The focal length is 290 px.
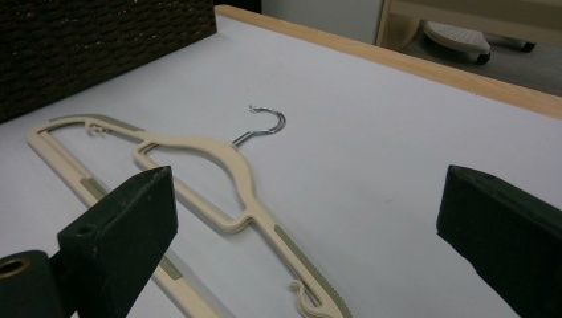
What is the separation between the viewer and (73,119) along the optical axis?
346 millimetres

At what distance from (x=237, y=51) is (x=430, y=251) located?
1.317ft

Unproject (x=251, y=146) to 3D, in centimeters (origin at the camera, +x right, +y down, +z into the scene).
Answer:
(-3.1, -1.3, 31.0)

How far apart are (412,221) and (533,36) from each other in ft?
4.27

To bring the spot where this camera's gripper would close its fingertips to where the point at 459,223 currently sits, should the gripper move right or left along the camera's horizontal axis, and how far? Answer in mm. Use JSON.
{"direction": "right", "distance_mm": 44}

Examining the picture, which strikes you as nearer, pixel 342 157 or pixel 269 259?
pixel 269 259

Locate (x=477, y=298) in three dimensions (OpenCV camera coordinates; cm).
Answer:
(13.4, 9.5, 19.3)

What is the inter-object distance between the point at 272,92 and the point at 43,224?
0.912 ft

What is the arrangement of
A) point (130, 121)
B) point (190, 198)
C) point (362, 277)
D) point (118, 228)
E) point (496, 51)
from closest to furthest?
point (118, 228)
point (362, 277)
point (190, 198)
point (130, 121)
point (496, 51)

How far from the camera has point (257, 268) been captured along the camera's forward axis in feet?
0.70

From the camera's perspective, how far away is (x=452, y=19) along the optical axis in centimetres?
122.5

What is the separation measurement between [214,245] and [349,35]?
153.1cm

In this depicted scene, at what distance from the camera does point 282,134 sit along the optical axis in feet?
1.05

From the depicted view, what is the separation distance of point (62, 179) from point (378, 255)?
11.96 inches

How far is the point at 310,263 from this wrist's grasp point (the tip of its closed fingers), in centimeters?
12.7

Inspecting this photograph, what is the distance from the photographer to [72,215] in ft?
0.84

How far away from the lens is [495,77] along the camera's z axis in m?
1.50

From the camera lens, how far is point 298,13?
1596 millimetres

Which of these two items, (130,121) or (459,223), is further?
(130,121)

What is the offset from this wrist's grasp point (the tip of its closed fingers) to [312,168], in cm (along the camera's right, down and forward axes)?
(2.2, 0.4, 17.1)

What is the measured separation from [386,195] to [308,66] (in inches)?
9.68

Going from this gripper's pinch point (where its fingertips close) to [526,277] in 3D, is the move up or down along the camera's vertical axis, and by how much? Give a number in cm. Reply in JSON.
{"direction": "down", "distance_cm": 2.1}

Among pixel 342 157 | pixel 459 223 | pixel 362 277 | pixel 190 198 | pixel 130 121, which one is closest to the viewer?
pixel 459 223

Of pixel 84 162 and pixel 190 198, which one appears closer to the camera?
pixel 190 198

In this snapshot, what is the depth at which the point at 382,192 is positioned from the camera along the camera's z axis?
0.26 m

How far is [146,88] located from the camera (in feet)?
1.32

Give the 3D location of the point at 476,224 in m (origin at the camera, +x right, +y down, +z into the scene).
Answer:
(0.054, 0.018, 0.079)
